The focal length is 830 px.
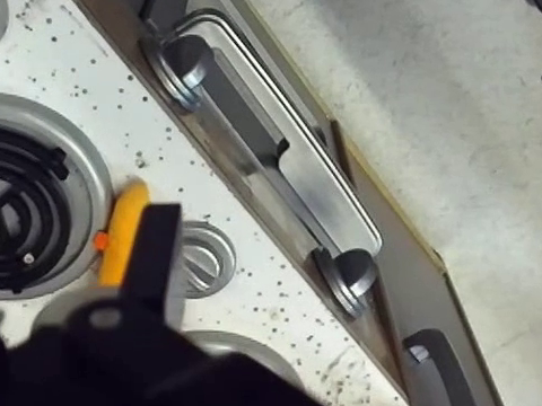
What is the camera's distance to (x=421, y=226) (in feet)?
3.687

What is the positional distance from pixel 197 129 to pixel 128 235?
0.075 metres

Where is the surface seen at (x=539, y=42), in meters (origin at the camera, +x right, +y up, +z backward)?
(0.335, 0.201, -1.020)

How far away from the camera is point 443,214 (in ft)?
3.671

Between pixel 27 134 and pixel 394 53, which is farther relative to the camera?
pixel 394 53

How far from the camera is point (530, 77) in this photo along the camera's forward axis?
3.410 feet

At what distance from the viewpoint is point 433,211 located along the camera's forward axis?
1.115 meters

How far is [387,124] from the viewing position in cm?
106.0

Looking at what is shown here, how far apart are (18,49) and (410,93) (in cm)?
68.0

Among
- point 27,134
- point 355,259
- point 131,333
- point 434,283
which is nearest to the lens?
point 131,333

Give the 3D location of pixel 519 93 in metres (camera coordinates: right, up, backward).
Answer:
(0.318, 0.141, -1.048)

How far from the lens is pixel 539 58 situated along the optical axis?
1.029 metres

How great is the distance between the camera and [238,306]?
0.507m

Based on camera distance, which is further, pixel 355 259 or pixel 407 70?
pixel 407 70

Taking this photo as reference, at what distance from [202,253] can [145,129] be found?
8.0 cm

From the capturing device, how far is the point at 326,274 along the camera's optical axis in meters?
0.539

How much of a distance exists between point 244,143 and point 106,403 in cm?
46.8
